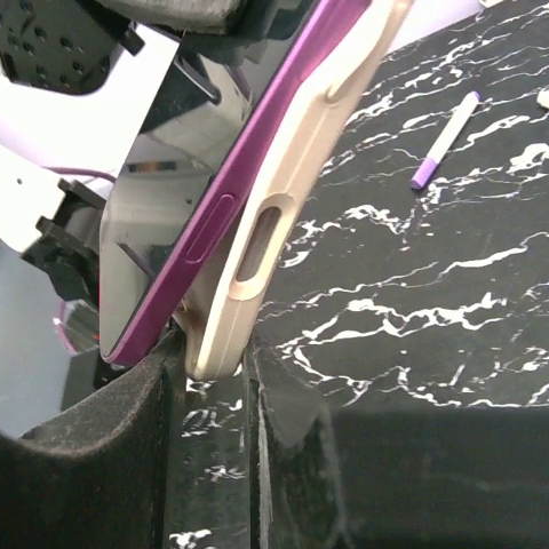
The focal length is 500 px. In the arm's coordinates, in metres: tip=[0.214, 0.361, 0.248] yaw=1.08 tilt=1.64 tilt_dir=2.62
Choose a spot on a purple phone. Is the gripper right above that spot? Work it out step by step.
Purple phone: pixel (211, 222)
Going straight down, the gripper lands at: (212, 338)
Offset right in the image ≈ 0.030 m
Offset up in the image ≈ -0.019 m (measured in the arm's xy plane; from this camera angle, the point appears above the landing spot)
Image right, in the arm's axes = (cos(yaw), sin(yaw)) = (cos(1.08), sin(1.08)) = (0.471, 0.882)
Image up, in the arm's axes = (-sin(yaw), cos(yaw)) = (-0.882, 0.471)
Move = offset right × image right + offset up × image up = 0.030 × (0.471, 0.882) + (-0.019) × (-0.882, 0.471) = (0.031, 0.018) m
Goal = tip + move = (0.214, 0.361) + (0.031, 0.018) = (0.245, 0.379) m
Distance to move = √(0.031² + 0.018²) = 0.036 m
Lined up (within 0.02 m)? 0.036 ≥ 0.02, so no
